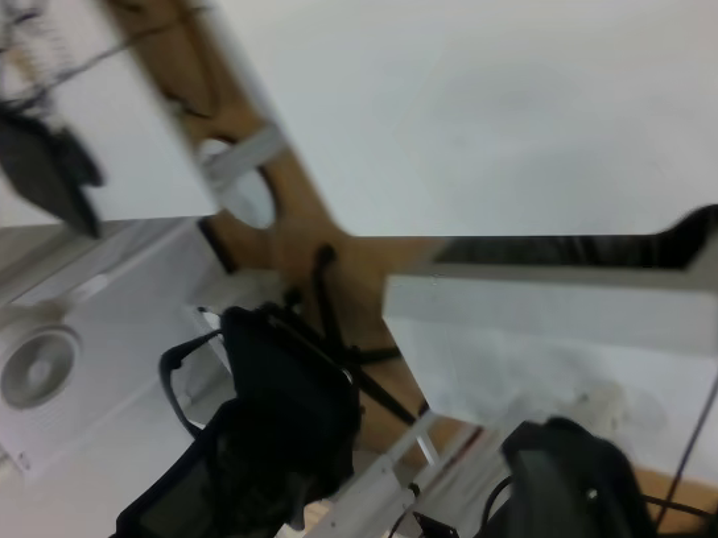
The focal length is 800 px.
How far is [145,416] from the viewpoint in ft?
10.839

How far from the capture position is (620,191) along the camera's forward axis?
23.80 inches

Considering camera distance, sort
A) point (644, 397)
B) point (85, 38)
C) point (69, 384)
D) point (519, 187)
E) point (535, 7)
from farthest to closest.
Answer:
point (69, 384), point (85, 38), point (644, 397), point (519, 187), point (535, 7)

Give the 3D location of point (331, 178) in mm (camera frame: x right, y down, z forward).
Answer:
(-29, -97, 866)

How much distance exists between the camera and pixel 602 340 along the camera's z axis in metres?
0.820

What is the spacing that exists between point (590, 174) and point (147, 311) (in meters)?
2.702

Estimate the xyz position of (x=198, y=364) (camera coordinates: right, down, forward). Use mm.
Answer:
(-661, 395, 3300)

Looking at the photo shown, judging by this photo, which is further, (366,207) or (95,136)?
(95,136)

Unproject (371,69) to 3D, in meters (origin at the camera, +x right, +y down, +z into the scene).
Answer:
(0.011, -0.177, 0.717)

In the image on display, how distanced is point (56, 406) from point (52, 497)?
443 mm

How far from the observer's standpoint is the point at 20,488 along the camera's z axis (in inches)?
121.12

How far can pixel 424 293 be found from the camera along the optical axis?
101.3 cm

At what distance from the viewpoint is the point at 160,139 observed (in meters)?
1.324

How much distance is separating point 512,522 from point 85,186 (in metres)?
1.726

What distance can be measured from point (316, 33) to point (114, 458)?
287.5 cm

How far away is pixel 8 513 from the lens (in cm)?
308.1

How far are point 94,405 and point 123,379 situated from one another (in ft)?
0.471

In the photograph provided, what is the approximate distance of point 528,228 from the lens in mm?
697

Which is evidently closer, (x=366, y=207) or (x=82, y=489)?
(x=366, y=207)

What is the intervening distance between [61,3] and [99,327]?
1914mm

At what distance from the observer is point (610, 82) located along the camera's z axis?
553mm

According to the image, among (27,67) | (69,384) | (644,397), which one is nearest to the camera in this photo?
(644,397)

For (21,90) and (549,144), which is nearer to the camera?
(549,144)
